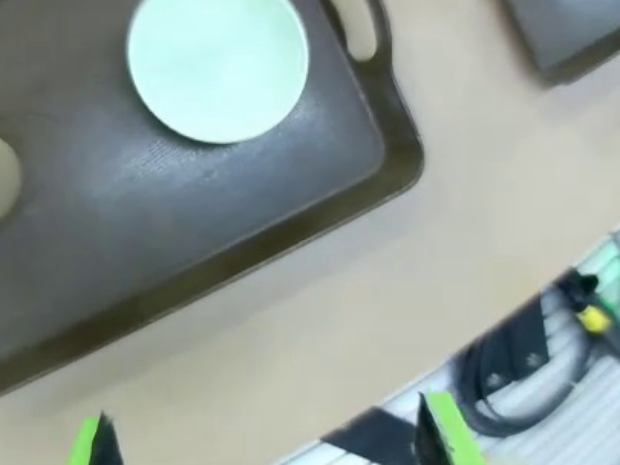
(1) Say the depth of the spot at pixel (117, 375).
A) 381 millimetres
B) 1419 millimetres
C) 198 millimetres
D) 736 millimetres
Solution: A)
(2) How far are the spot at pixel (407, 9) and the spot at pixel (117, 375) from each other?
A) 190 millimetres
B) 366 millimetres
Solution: B)
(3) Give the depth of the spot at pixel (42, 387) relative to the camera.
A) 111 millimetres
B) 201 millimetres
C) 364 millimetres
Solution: C)
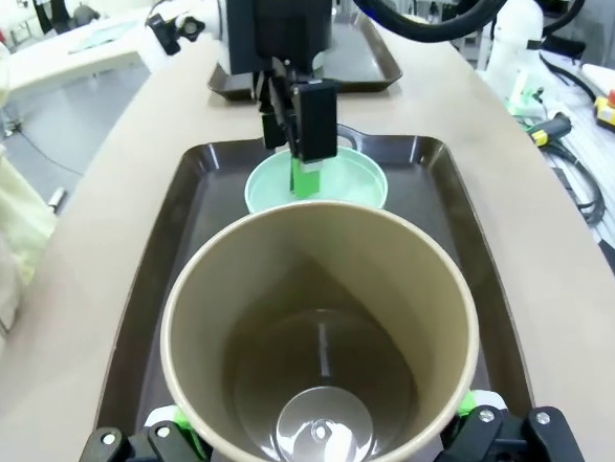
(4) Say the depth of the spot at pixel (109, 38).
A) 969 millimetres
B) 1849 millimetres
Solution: A)
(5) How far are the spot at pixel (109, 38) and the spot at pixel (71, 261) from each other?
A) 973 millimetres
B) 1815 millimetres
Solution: A)
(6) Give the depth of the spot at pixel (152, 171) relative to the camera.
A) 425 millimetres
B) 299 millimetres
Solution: A)
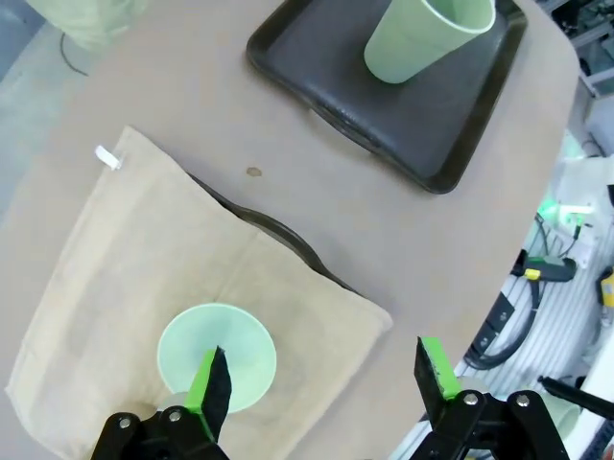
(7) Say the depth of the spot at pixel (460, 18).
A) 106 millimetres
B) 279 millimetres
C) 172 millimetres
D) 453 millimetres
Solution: B)
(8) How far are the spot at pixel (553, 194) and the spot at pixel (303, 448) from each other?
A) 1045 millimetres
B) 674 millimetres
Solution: B)
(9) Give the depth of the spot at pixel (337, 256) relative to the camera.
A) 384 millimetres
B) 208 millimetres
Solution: A)
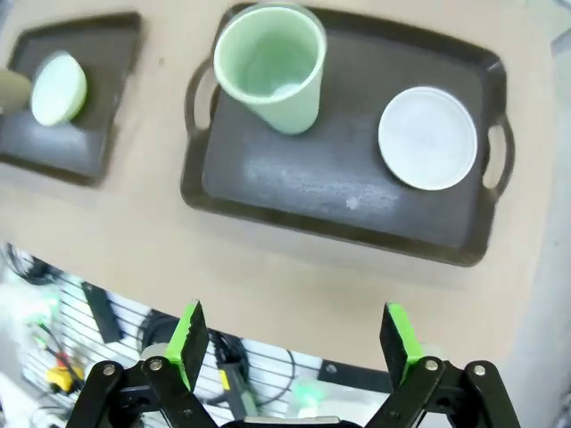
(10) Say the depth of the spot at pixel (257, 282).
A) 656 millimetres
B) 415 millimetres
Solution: B)
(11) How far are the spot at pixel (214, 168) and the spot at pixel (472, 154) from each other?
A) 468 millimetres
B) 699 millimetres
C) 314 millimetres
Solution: C)
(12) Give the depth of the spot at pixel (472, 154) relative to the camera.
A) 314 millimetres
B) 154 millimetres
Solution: A)
